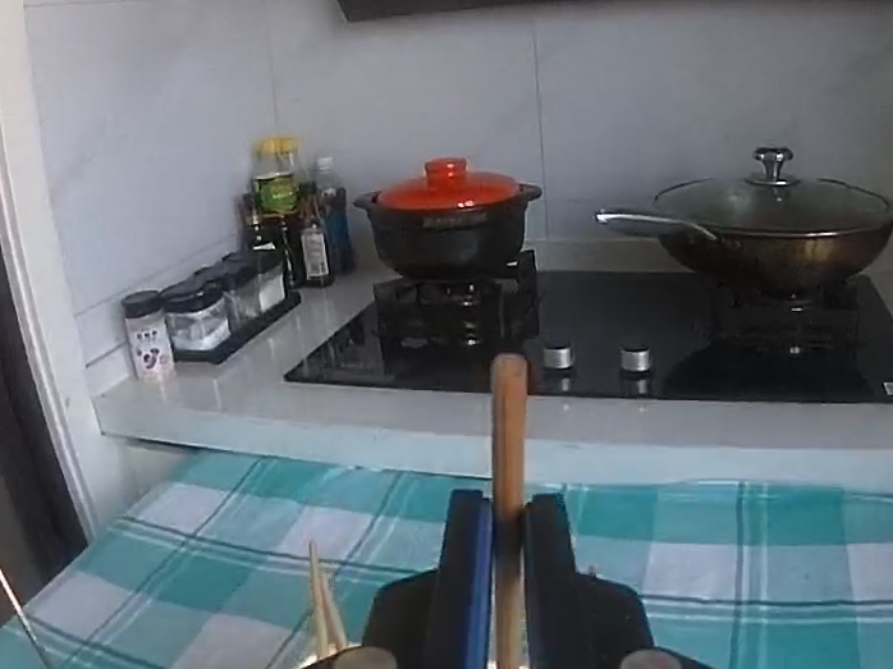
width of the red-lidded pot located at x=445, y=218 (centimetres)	20.2
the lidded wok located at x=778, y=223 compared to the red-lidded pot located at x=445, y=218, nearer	lidded wok
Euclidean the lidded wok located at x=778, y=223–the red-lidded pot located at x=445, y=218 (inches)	15.7
